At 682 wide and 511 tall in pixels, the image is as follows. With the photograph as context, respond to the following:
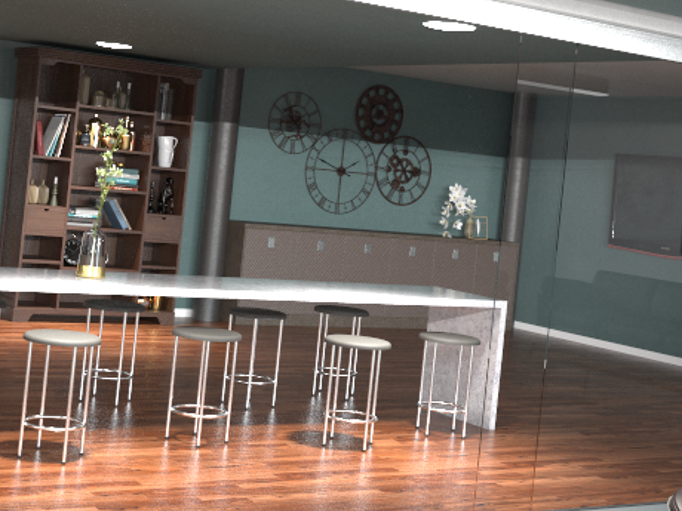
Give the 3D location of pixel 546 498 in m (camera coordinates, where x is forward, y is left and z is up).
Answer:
(5.11, -0.78, -0.92)

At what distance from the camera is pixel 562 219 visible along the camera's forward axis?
16.4 ft

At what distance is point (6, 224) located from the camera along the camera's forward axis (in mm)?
9663

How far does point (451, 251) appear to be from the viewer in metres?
11.8

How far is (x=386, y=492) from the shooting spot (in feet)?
18.2

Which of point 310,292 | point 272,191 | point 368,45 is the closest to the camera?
point 310,292

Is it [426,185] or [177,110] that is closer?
[177,110]

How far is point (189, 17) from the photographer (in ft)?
22.3

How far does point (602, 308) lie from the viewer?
517cm

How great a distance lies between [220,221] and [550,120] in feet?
19.5

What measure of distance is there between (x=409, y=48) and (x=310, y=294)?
168 centimetres

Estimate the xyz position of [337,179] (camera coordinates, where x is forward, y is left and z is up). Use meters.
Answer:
(11.50, 0.03, 0.66)

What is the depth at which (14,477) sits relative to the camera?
5.12m

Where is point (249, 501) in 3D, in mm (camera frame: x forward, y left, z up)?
(5152, 354, -948)

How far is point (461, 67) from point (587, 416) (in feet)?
18.2

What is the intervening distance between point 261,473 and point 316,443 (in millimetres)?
756

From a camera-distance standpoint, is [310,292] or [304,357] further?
[304,357]

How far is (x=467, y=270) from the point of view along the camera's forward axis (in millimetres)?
11914

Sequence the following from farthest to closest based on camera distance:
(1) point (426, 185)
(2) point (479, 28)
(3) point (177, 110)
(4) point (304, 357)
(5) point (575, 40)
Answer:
(1) point (426, 185)
(3) point (177, 110)
(4) point (304, 357)
(2) point (479, 28)
(5) point (575, 40)

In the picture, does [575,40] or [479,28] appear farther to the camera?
[479,28]

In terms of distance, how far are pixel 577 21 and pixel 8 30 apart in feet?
16.3

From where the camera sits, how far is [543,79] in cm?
489

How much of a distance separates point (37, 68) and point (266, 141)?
2.34m
